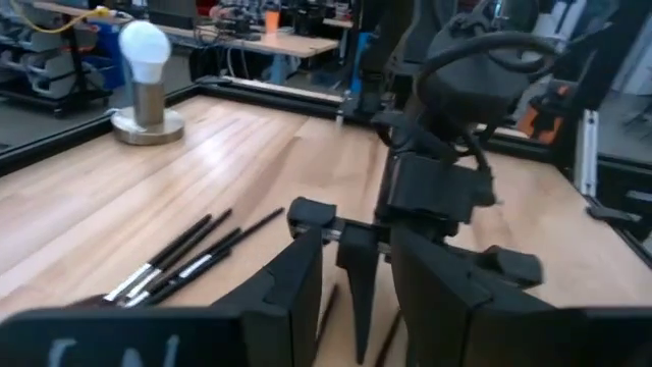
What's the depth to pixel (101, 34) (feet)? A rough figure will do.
9

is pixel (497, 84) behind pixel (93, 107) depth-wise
nope

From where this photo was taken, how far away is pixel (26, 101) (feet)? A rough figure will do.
8

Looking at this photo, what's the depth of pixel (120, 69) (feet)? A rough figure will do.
10

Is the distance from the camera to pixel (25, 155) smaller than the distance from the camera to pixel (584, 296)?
nope

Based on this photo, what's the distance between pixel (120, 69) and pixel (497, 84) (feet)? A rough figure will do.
11

